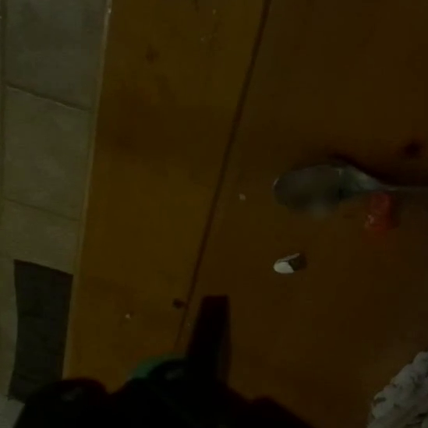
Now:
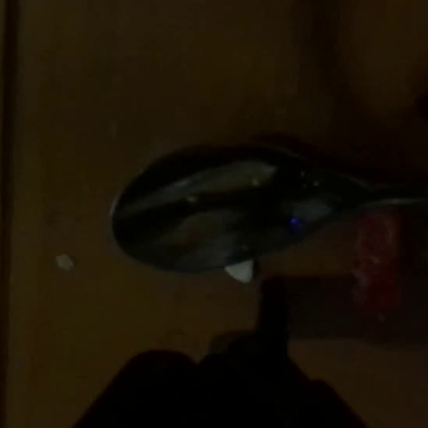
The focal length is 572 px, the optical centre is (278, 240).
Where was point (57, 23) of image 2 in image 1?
[261, 104]
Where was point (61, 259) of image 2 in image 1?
[241, 195]
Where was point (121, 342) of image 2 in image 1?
[261, 234]
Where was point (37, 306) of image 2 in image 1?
[227, 214]
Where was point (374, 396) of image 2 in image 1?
[372, 272]
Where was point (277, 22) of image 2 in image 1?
[350, 113]
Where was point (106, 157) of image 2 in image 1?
[270, 156]
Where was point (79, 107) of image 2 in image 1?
[263, 136]
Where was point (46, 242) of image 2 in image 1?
[237, 187]
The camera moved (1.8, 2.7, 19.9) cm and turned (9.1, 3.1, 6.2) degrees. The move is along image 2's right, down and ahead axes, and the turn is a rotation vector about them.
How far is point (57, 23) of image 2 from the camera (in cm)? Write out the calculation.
In image 1: (261, 104)
Lens distortion: small
With the camera's turn undone = (261, 104) rotated by (-9.1, -3.1, -6.2) degrees = (221, 201)
Shift in y = 201 - 23 = 178 px
Pixels from centre = 201 - 240 = -39 px
Depth = (focal length · move down - pixels from centre · move ahead) / shift = (572 · 2.7 - (-39) · 19.9) / 178 = (1544.4 - (-776.1)) / 178 = 2320.5 / 178 = 13.0 cm
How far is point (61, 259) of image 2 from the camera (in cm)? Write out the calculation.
In image 1: (241, 195)
Lens distortion: small
With the camera's turn undone = (241, 195) rotated by (-9.1, -3.1, -6.2) degrees = (210, 292)
Shift in x = 210 - 61 = 149 px
Pixels from centre = 210 - 278 = -68 px
Depth = (focal length · move right - pixels from centre · move ahead) / shift = (572 · 1.8 - (-68) · 19.9) / 149 = (1029.6 - (-1353.2)) / 149 = 2382.8 / 149 = 16.0 cm
